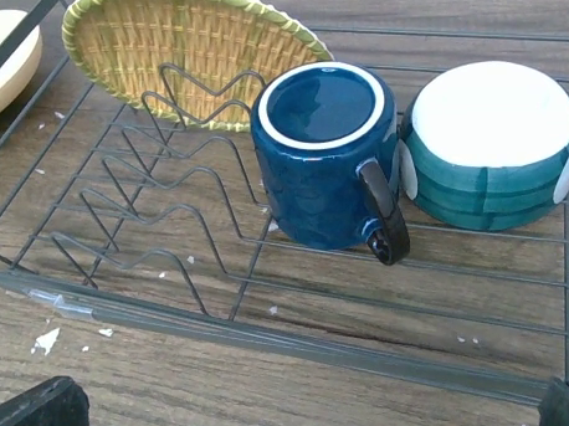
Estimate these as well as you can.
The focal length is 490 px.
On the image's horizontal axis, does the dark blue handled mug @ column 323, row 122 fall left or right of the woven yellow round plate @ column 127, row 27? Answer in JSON.
Answer:
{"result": "right"}
Which way must the dish rack @ column 157, row 239 move to reach the dark blue handled mug @ column 323, row 122, left or right? Answer in JSON.
Answer:
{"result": "right"}
Does a 20 inches forward stroke of the gripper carry the fingertips past the woven yellow round plate @ column 127, row 27? Answer in JSON.
Answer:
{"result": true}
Is the gripper's fingertip position short of the dark blue handled mug @ column 323, row 122 after moving 5 inches forward? Answer in JSON.
Answer:
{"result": true}
Advancing 5.7 inches: do the gripper fingertips pass the dish rack @ column 157, row 239? Answer in JSON.
Answer:
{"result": false}
